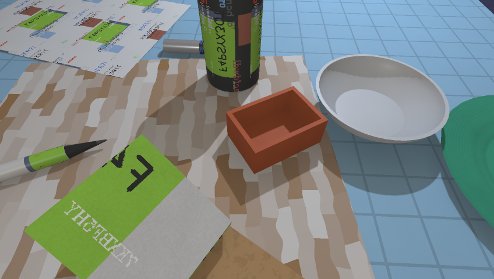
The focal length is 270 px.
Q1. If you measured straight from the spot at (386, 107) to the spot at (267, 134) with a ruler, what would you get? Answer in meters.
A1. 0.144

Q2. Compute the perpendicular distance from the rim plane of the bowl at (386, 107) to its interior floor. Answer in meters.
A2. 0.030

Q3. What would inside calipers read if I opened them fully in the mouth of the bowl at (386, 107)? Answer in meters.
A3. 0.125

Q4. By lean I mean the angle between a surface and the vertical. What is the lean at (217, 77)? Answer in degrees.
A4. 0

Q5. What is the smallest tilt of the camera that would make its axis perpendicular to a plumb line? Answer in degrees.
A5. 51

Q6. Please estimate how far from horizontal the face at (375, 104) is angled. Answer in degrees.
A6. 0

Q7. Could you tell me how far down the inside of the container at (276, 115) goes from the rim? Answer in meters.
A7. 0.030

